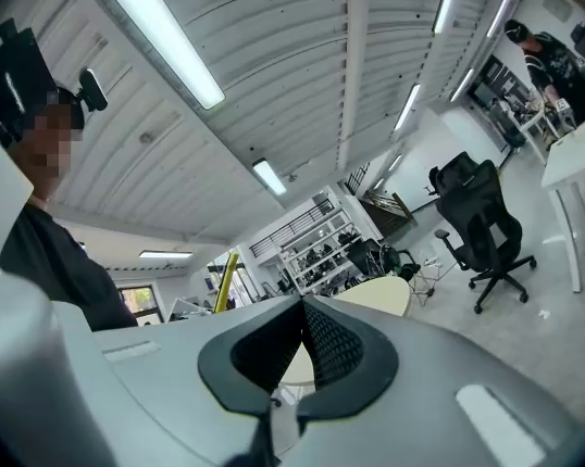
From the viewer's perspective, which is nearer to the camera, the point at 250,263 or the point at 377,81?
the point at 377,81

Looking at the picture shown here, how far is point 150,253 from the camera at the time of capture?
7.748 ft

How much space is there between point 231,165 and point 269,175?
1.972 feet

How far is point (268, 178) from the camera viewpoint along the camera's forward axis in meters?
2.407

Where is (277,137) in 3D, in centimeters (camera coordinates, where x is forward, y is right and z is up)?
(220.7, -23.4, 143.9)

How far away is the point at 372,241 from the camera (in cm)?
212.8

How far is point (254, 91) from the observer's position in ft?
4.460

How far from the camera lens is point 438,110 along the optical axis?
2.904m

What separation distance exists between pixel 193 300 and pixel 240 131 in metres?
4.561

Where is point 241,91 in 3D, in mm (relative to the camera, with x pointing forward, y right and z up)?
(1296, -545, 1443)

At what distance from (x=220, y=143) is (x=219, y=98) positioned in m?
0.645

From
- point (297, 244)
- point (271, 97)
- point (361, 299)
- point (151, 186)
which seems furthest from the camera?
point (297, 244)

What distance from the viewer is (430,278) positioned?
182.6cm

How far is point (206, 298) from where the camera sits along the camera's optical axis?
16.325 ft

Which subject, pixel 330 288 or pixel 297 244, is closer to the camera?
pixel 330 288

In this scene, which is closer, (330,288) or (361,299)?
(361,299)

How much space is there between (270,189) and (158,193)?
76.07 inches

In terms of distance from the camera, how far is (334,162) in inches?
150.79

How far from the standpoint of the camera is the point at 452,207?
772 millimetres

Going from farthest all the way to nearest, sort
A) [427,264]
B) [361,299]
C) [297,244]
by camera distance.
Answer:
1. [297,244]
2. [427,264]
3. [361,299]

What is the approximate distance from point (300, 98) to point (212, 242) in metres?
3.683

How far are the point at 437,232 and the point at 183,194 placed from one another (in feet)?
10.486

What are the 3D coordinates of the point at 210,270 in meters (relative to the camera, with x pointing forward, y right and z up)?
(5.452, -2.873, -1.351)
